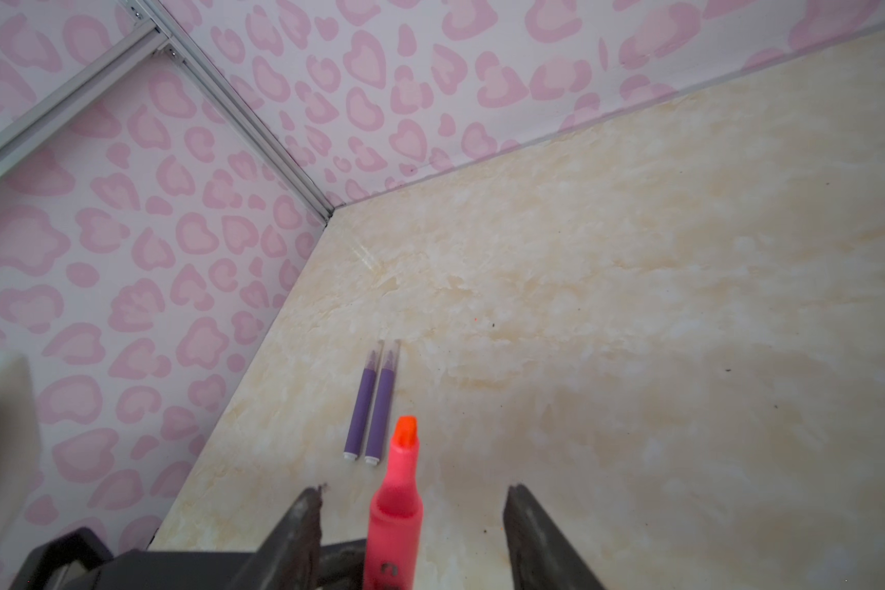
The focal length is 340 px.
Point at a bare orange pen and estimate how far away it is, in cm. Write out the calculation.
Position in the image: (391, 544)
Edge pixels: (369, 509), (423, 514)
Size in pixels = √((423 − 369)² + (514 − 509)²) = 54 px
Real size ≈ 1.4 cm
Depth = focal length × real size ÷ size in pixels = 340 × 1.4 ÷ 54 = 8.8 cm
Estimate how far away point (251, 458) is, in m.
0.464
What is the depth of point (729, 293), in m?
0.261
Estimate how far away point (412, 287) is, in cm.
47.3
